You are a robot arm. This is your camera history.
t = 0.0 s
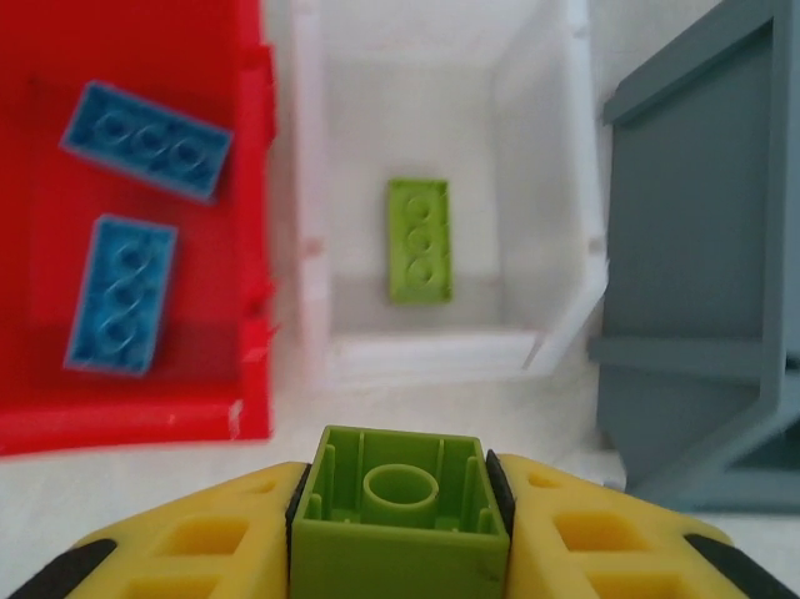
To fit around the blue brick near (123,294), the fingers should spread 33 mm.
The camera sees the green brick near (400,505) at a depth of 80 mm.
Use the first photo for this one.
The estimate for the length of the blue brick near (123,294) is 65 mm.
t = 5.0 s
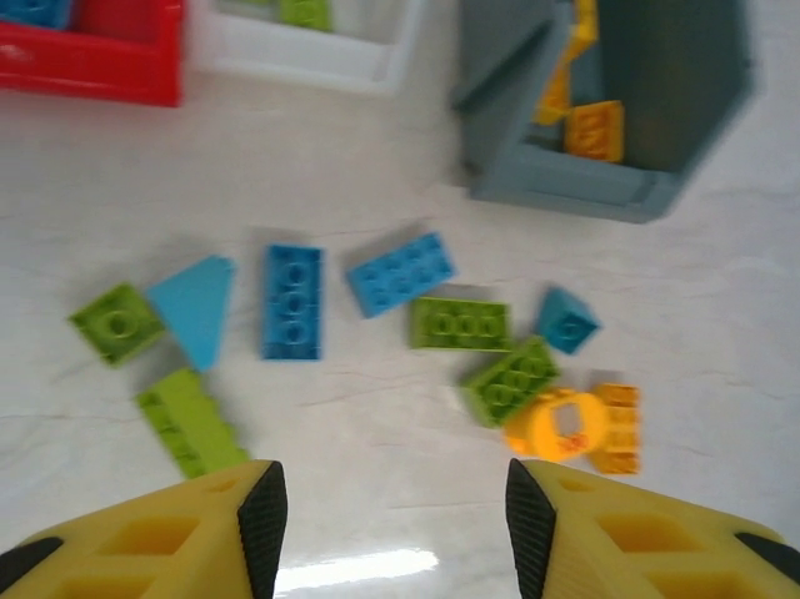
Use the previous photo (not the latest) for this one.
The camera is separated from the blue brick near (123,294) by 209 mm.
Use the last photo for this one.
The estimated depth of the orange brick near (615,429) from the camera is 343 mm.
